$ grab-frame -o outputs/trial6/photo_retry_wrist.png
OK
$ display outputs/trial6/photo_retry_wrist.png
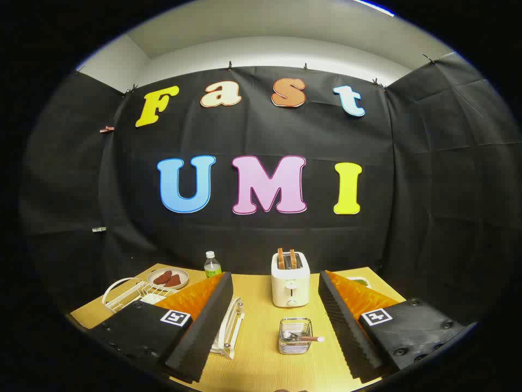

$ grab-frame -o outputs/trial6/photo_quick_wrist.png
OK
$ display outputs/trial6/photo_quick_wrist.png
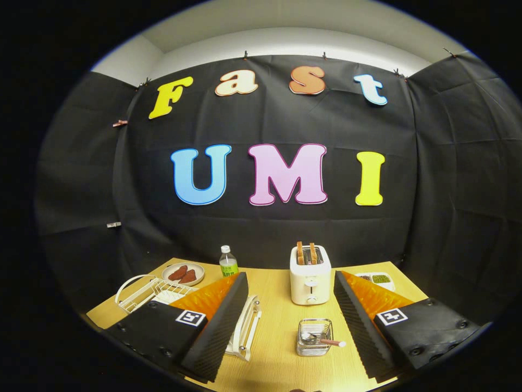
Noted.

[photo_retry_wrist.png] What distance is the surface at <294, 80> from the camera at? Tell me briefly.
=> Maybe 82.5cm.
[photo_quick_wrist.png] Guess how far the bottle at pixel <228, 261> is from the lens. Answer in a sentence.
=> I'd say 53.3cm.
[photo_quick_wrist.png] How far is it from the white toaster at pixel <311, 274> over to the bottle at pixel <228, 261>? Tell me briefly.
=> About 26.8cm.
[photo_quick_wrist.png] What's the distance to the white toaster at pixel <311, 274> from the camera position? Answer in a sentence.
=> The camera is 41.1cm from the white toaster at pixel <311, 274>.
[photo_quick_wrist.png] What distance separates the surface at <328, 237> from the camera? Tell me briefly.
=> Around 75.2cm.
